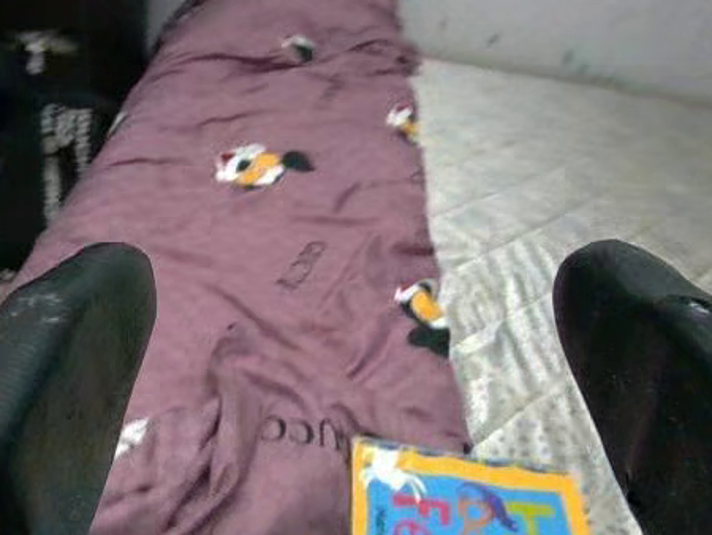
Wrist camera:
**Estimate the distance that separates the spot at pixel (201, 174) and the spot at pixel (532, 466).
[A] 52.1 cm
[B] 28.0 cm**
A

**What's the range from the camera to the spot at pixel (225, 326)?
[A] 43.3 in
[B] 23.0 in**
B

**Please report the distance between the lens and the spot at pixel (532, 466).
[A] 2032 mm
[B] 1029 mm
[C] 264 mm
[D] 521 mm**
D

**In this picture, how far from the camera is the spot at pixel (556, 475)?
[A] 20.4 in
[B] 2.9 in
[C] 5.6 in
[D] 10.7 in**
A

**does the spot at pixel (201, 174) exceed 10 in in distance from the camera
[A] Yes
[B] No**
A

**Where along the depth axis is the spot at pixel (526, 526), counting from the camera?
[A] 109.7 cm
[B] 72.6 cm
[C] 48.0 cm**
C

